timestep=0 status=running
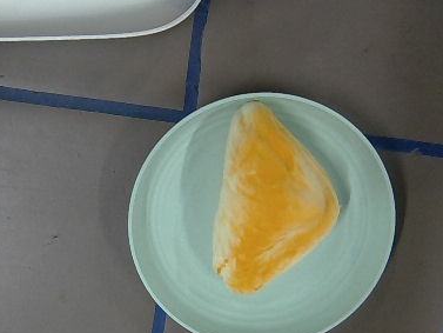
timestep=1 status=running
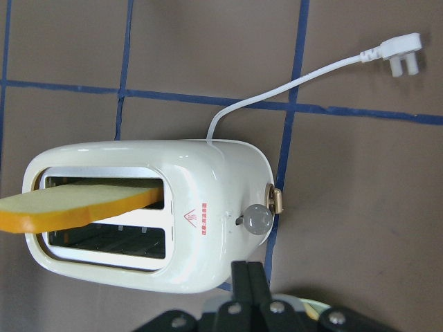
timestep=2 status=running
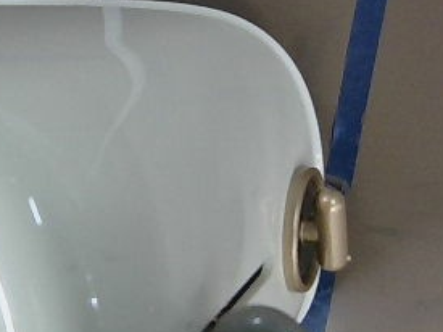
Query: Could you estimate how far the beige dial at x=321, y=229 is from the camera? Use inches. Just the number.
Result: 9.0
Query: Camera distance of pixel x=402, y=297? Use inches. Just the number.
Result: 10.8
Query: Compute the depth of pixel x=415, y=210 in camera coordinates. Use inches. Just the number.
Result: 10.4
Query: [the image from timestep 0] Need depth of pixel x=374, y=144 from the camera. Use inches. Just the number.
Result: 16.8
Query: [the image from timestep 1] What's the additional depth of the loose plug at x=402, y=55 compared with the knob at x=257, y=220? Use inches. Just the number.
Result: 2.7
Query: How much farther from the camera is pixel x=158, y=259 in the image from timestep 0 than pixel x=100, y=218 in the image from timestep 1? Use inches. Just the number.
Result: 7.2
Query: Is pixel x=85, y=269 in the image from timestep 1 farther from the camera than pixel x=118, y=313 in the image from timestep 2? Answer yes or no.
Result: yes
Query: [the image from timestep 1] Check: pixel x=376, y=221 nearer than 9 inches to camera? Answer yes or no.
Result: no
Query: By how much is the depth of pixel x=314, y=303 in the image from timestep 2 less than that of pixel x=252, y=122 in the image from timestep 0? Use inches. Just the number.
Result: 3.7
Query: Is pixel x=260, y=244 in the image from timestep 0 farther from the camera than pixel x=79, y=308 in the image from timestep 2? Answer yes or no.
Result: yes
